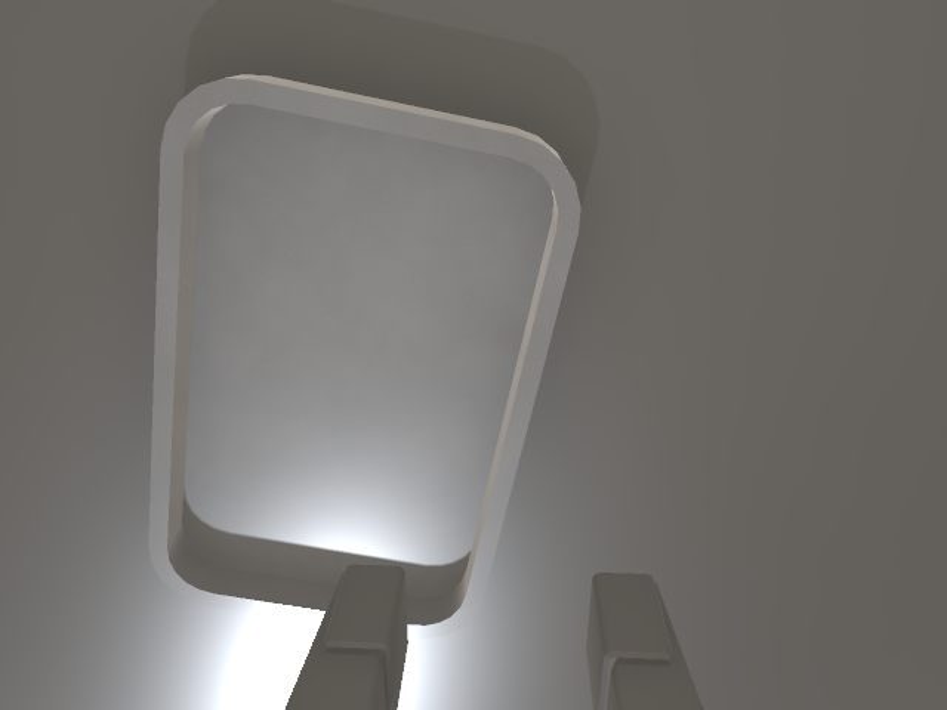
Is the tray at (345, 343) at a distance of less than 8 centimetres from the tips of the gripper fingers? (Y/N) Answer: N
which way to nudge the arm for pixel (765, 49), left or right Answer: right
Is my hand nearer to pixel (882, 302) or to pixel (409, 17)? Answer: pixel (409, 17)
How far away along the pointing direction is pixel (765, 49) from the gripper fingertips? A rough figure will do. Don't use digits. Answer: eighteen centimetres
